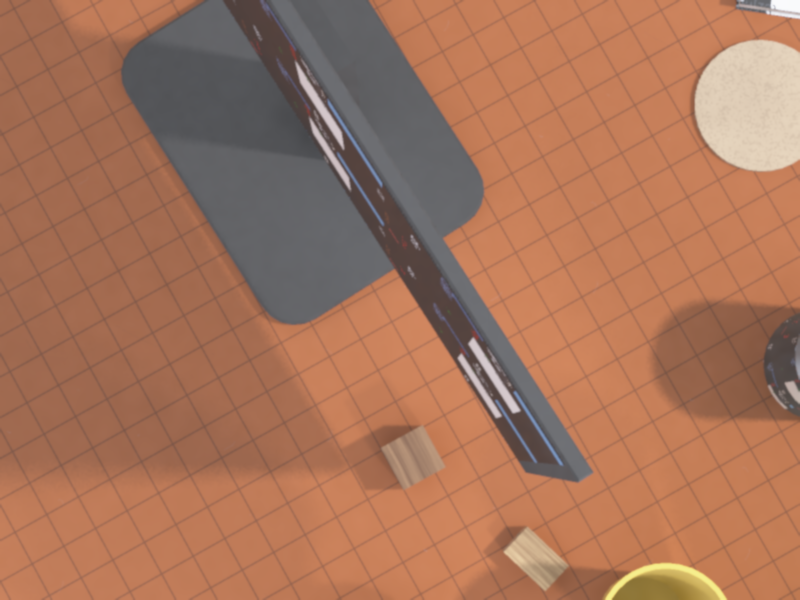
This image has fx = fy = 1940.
Please tell me the depth of the cube at (413, 457) as seen from the camera. [m]
1.25
What's the straight distance from pixel (154, 279) over to the cube at (413, 457) (m)?
0.21
How far into the scene is the block at (535, 558), counting from the camera (m)?
1.26
how far is the monitor at (303, 201) from the block at (535, 558) in real life
[m]
0.28
